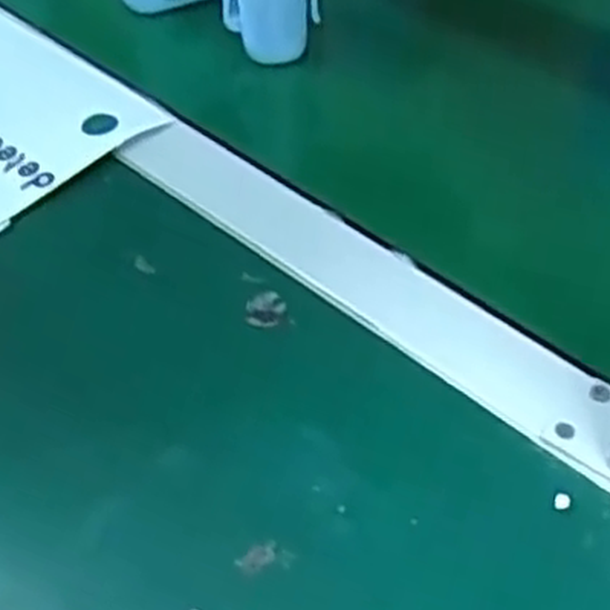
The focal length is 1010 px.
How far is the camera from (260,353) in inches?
17.21

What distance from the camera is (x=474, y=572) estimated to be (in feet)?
1.18

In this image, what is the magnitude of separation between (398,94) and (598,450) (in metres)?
0.33

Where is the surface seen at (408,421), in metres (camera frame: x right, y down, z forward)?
(0.042, 0.047, 0.407)

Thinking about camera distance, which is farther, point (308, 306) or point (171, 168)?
point (171, 168)

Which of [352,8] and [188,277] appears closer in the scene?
[188,277]

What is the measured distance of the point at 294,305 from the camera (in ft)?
1.50

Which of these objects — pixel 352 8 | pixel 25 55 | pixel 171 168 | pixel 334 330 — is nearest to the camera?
pixel 334 330

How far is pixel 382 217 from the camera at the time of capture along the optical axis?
2.218ft

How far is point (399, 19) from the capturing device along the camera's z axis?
65.9 cm

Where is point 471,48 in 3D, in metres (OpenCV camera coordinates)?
(0.107, -0.164, 0.654)

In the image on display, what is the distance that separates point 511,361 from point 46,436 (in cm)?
19.5

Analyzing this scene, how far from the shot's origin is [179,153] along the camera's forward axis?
540 mm

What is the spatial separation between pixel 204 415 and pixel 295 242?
0.367ft

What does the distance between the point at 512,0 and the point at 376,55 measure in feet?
0.31

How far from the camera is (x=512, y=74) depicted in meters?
0.66

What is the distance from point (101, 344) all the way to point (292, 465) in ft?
0.36

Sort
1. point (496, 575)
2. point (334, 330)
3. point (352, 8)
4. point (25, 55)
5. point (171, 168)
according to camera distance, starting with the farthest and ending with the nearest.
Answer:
point (352, 8) → point (25, 55) → point (171, 168) → point (334, 330) → point (496, 575)

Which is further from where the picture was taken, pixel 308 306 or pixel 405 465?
pixel 308 306

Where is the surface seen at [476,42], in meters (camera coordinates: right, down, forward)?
(0.110, -0.168, 0.655)

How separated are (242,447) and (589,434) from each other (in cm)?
13.7

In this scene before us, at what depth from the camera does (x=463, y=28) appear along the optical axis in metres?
0.66

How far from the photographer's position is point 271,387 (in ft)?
1.39
